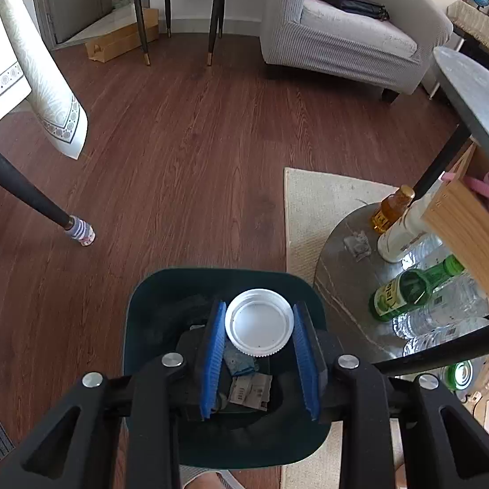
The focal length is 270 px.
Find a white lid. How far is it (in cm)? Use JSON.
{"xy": [259, 323], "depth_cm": 11.6}
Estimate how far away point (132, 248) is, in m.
0.597
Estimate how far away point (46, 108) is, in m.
0.257
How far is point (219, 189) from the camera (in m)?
0.706
